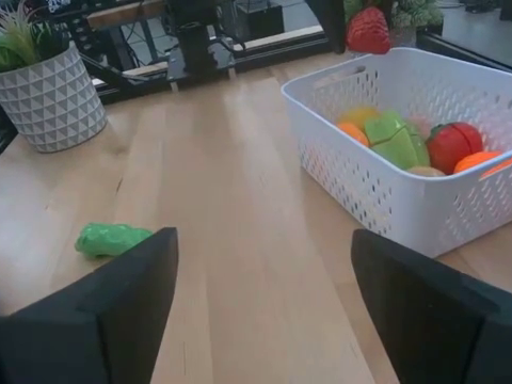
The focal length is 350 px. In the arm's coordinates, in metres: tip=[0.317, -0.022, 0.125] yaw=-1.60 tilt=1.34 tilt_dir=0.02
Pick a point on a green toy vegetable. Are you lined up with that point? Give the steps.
Green toy vegetable: at (106, 239)
Spot straight below the gripper: below the picture
Gap right in the picture ≈ -0.149 m
Gap up in the picture ≈ 0.146 m
Picture right, in the arm's axes = (cos(yaw), sin(yaw)) = (cos(-1.60), sin(-1.60)) = (-0.029, -1.000)
Picture up, in the arm's axes = (-sin(yaw), cos(yaw)) = (1.000, -0.029)
Move = gap right · picture right + gap up · picture up = -0.149 · (-0.029, -1.000) + 0.146 · (1.000, -0.029) = (0.150, 0.145) m
Goal = tip + move = (0.317, -0.022) + (0.150, 0.145) = (0.467, 0.123) m
Length of the move = √(0.150² + 0.145²) = 0.209 m
Lined up (within 0.02 m)? 0.209 ≥ 0.02, so no
